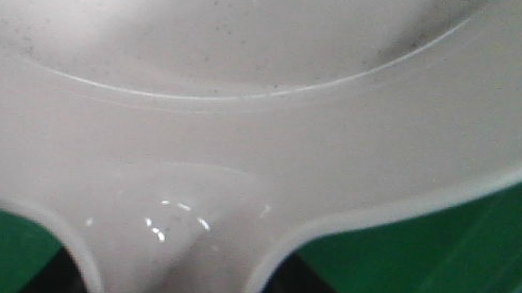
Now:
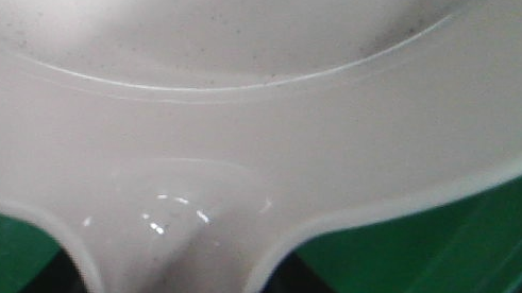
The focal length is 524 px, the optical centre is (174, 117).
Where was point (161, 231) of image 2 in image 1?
[161, 235]
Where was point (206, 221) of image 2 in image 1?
[206, 227]
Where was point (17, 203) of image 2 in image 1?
[23, 207]
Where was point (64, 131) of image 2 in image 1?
[71, 136]
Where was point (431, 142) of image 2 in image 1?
[434, 156]
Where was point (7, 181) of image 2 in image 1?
[14, 185]
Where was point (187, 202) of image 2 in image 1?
[188, 208]
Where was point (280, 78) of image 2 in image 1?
[286, 87]
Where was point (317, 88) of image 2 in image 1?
[323, 98]
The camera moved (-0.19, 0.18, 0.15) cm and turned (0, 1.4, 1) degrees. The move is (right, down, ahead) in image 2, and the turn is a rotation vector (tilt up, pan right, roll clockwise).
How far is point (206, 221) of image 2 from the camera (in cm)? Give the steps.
Match in image 1: (206, 227)
Lens distortion: small
Without the rotation = (206, 227) rotated by (0, -1.4, -1) degrees = (195, 226)
Disparity in x = 195 - 206 = -11 px
Pixels from centre = 195 - 174 = 21 px
Depth = (focal length × move right - pixels from centre × move ahead) / disparity = (524 × (-0.19) - 21 × 0.15) / (-11) = (-99.56 - 3.15) / (-11) = -102.71 / (-11) = 9.3 cm
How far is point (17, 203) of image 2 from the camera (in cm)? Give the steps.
Match in image 1: (23, 207)
Lens distortion: small
Without the rotation = (23, 207) rotated by (0, -1.4, -1) degrees = (11, 210)
Disparity in y = 210 - 203 = 7 px, too small to triangulate
Estimated depth ≈ 10.6 cm
